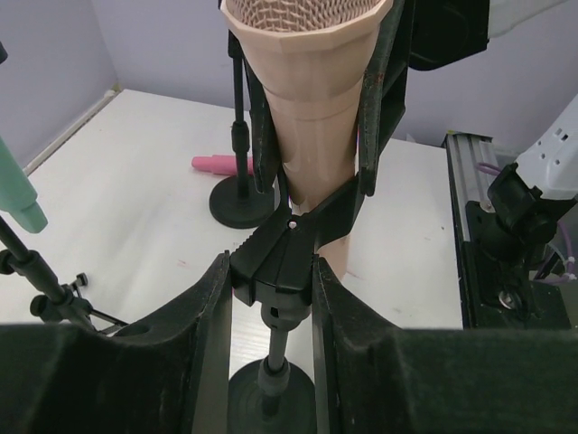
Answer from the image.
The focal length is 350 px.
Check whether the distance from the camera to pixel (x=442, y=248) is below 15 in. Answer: No.
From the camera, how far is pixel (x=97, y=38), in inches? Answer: 28.2 in.
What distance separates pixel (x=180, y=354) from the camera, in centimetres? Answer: 7.1 cm.
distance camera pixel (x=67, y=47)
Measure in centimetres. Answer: 64.8 cm.
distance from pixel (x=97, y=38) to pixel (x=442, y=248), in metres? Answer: 0.776 m.
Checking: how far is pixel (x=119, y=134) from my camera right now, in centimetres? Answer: 67.5 cm.
